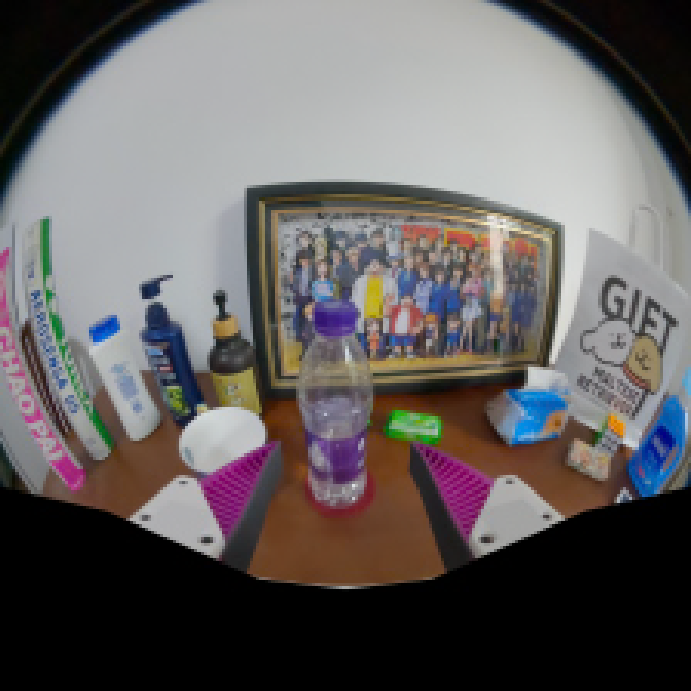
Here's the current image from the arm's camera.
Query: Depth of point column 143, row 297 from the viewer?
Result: about 27.6 cm
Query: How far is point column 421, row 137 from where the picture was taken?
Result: about 35.8 cm
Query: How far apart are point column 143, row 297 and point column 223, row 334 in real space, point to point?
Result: about 12.9 cm
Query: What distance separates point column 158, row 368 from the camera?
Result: about 31.1 cm
